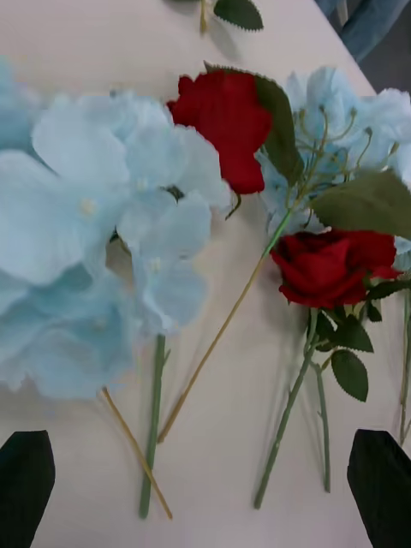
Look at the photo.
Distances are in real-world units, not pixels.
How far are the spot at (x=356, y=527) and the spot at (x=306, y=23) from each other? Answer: I get 64.1 centimetres.
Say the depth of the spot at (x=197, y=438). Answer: Its depth is about 27.1 centimetres.
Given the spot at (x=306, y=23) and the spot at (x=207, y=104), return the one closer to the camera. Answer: The spot at (x=207, y=104), by the look of it.
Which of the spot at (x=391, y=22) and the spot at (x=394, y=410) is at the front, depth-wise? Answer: The closer one is the spot at (x=394, y=410).
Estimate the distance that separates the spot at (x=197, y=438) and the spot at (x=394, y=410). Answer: The distance is about 41.1 centimetres.
